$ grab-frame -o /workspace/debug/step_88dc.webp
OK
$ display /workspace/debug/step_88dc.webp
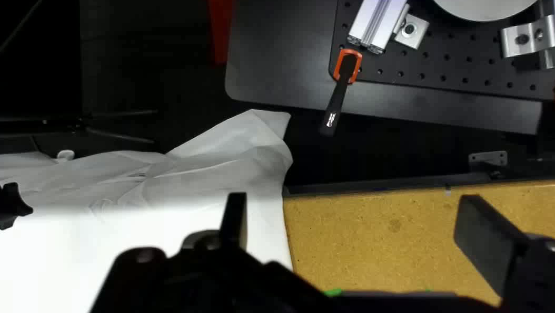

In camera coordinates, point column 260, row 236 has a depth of 24.8 in.
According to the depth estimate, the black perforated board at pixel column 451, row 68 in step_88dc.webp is 19.0 in from the camera.
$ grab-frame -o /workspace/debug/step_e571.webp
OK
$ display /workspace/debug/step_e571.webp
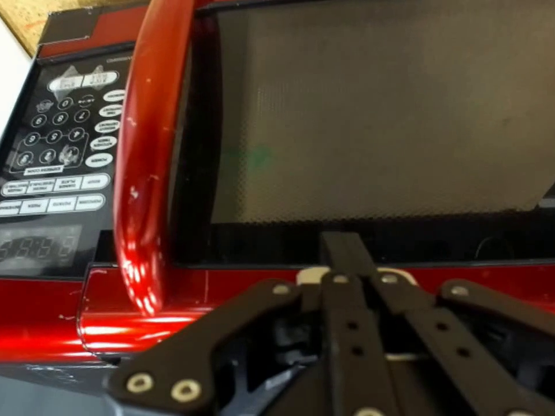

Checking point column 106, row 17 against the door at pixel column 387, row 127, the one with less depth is the door at pixel column 387, row 127.
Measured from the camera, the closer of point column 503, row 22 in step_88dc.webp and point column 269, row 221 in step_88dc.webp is point column 503, row 22 in step_88dc.webp.
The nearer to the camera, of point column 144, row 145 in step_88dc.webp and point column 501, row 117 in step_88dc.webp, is point column 501, row 117 in step_88dc.webp.
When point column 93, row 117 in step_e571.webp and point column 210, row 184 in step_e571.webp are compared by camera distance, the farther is point column 93, row 117 in step_e571.webp.
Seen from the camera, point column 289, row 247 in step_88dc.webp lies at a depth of 24.7 in.
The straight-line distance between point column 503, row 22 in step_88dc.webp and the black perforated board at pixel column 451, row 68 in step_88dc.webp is 3.1 in.
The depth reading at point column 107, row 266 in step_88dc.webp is 26.4 in.
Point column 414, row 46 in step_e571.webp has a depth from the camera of 9.0 in.
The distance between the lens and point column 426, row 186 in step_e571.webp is 7.7 in.
